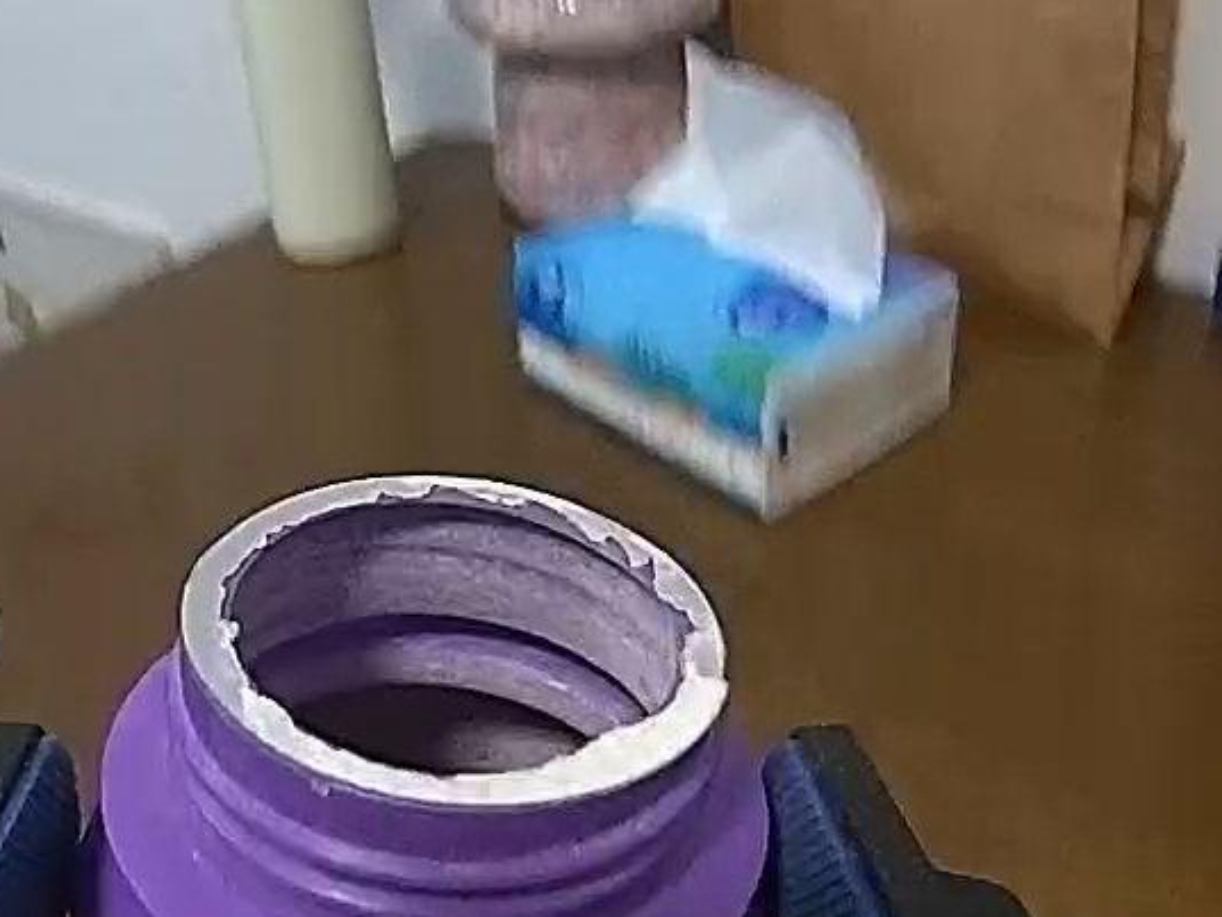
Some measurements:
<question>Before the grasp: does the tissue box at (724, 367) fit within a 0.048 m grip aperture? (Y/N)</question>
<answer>N</answer>
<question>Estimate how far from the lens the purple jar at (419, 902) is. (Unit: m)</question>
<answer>It's about 0.091 m away.</answer>
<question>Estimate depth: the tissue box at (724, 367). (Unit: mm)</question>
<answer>I'd estimate 444 mm.</answer>
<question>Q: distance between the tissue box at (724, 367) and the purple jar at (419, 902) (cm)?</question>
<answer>Straight line: 36.9 cm.</answer>
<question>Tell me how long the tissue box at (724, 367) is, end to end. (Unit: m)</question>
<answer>0.161 m end to end.</answer>
